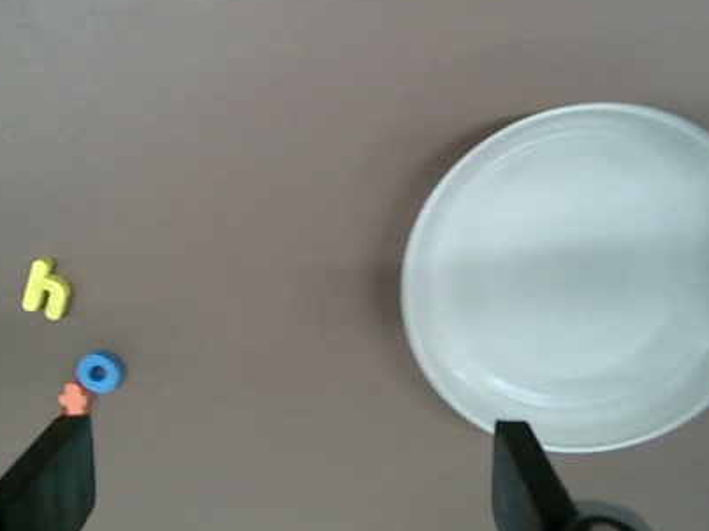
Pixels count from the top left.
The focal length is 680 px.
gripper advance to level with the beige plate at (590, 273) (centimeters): 21.9
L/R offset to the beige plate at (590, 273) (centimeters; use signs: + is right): 15.2
